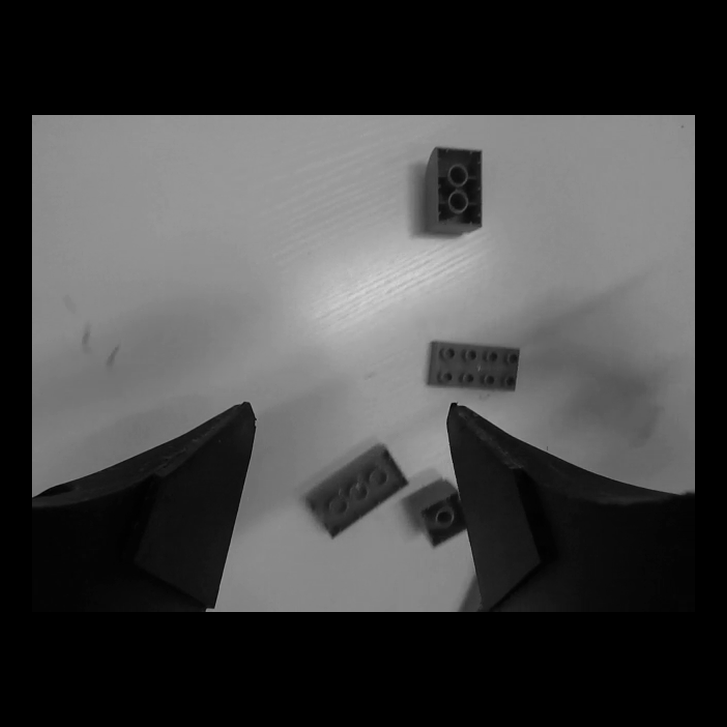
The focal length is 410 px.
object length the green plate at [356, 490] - 6.3 cm.
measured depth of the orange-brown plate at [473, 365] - 27.9 cm.
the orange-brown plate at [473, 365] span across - 3.0 cm.
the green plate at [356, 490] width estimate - 3.5 cm.
